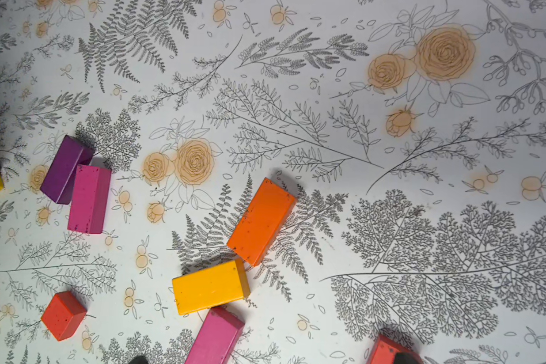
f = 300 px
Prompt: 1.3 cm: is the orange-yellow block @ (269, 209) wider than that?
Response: Yep.

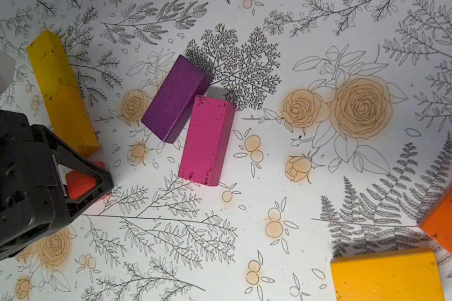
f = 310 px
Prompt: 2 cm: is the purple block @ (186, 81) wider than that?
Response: Yep.

